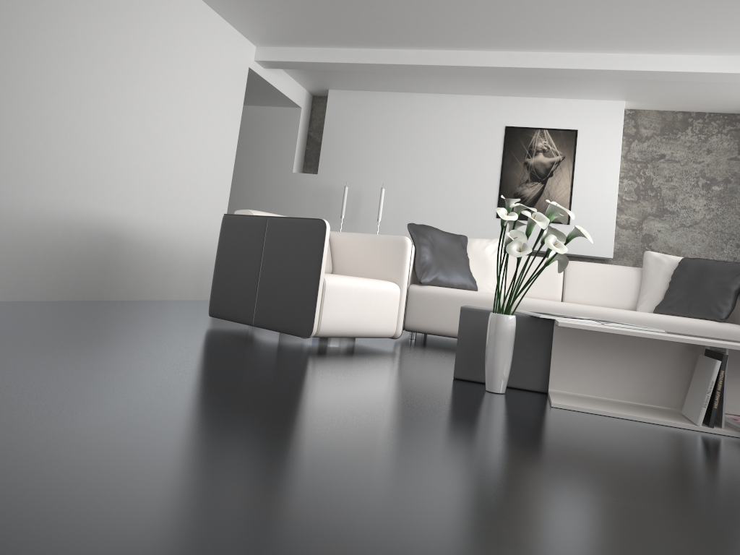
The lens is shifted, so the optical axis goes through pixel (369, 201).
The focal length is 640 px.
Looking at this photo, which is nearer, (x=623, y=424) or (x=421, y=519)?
(x=421, y=519)

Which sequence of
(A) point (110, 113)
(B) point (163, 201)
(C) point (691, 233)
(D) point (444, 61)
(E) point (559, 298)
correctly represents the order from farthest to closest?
(C) point (691, 233)
(D) point (444, 61)
(B) point (163, 201)
(E) point (559, 298)
(A) point (110, 113)

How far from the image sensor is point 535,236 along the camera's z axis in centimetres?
661

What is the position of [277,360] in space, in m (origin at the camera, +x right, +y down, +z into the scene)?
(-0.39, 0.67, 2.66)

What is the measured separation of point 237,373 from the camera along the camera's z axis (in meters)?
2.25

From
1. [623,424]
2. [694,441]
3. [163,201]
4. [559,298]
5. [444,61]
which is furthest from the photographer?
[444,61]

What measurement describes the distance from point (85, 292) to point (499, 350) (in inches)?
118

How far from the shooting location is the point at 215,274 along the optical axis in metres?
3.75

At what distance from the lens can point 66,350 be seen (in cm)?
230

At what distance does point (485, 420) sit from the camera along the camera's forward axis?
1979mm

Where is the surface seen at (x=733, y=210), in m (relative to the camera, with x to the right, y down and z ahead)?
(3.66, 0.10, 6.40)

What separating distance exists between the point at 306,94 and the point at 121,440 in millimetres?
6555

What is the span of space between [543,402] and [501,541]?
59.0 inches

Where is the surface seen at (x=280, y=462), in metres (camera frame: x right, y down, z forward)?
(-0.18, 0.53, 1.30)

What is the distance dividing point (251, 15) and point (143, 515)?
506 cm

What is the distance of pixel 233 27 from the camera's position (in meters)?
5.84

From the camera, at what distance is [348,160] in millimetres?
7282

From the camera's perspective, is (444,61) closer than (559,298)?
No

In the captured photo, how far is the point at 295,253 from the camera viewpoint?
3.35m

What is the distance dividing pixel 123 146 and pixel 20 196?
946 millimetres

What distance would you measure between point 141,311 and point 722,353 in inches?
126

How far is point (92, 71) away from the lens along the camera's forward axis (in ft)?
13.7

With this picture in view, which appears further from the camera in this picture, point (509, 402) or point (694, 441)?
point (509, 402)
